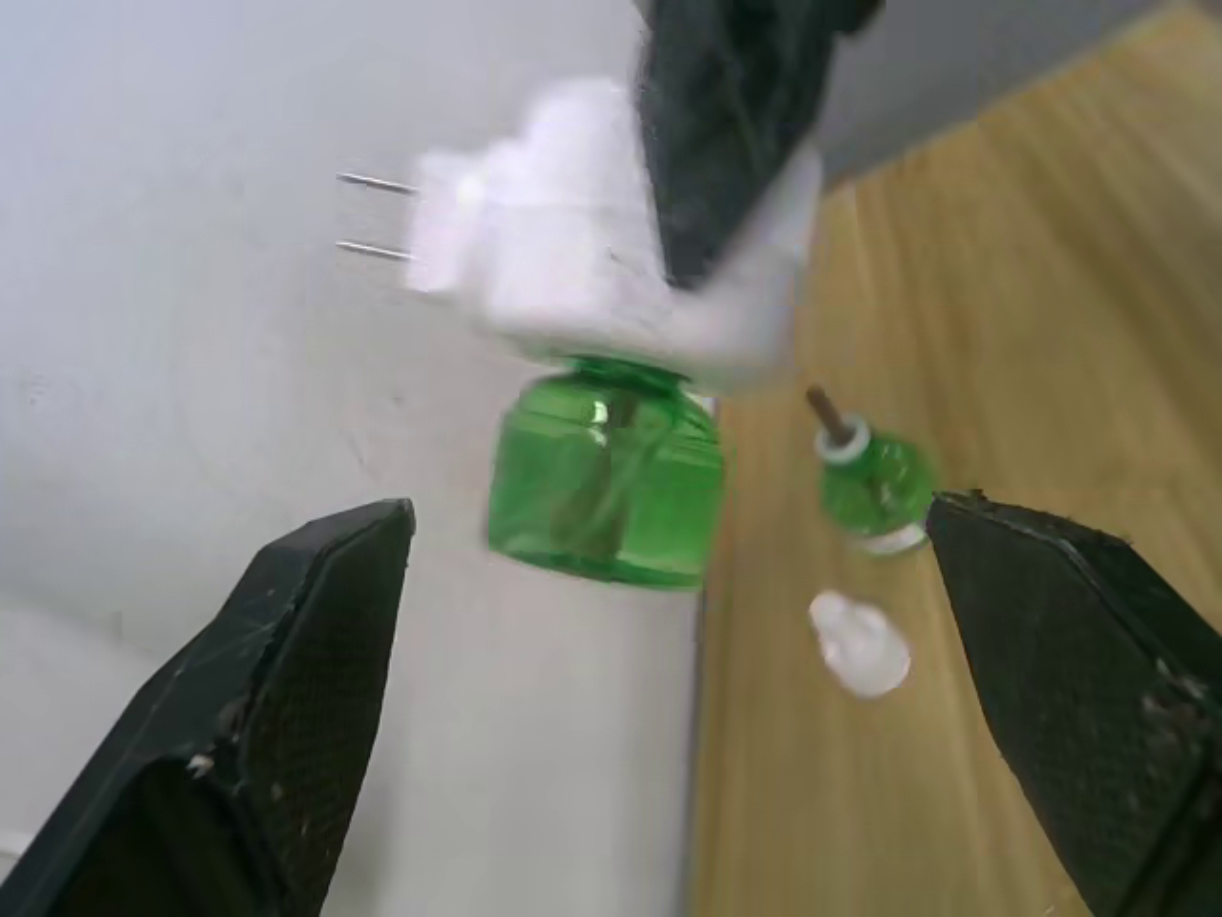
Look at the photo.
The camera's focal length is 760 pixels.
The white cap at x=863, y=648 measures 1 in across.
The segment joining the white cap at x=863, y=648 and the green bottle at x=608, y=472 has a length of 8 in.
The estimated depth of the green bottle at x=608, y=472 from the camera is 4 in.
